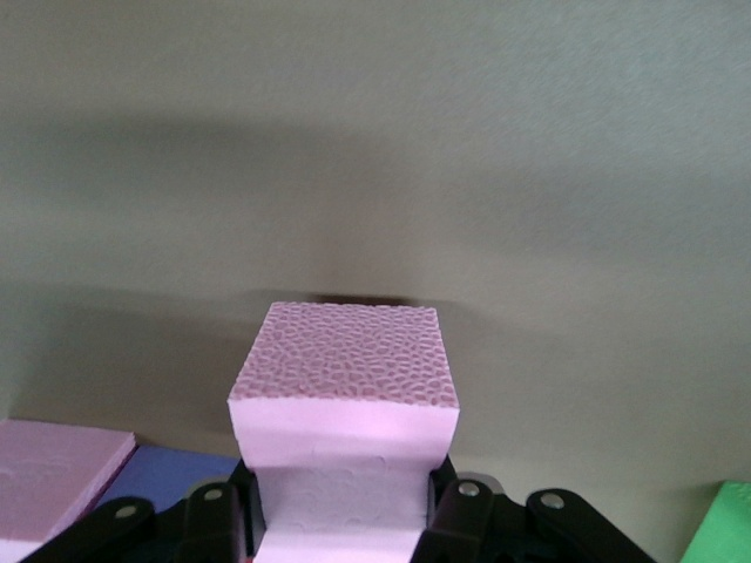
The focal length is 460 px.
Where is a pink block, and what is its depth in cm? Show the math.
Position in the image: (345, 405)
Edges: (235, 432), (453, 432)
Size in pixels = 453 − 235 = 218 px
Actual size ≈ 5.8 cm
Depth = focal length × actual size / size in pixels = 460 × 5.8 / 218 = 12.2 cm
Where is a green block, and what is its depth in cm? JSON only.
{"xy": [721, 540], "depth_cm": 21.4}
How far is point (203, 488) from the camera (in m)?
0.12
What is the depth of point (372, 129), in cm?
16.3
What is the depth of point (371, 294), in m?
0.19
